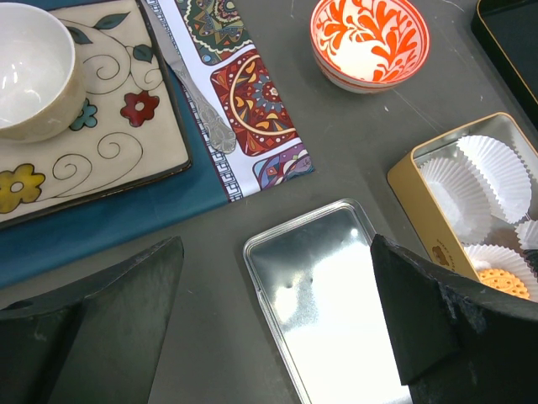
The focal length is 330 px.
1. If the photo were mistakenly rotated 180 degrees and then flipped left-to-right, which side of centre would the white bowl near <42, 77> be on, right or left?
left
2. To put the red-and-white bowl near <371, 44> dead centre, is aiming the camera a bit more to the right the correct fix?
yes
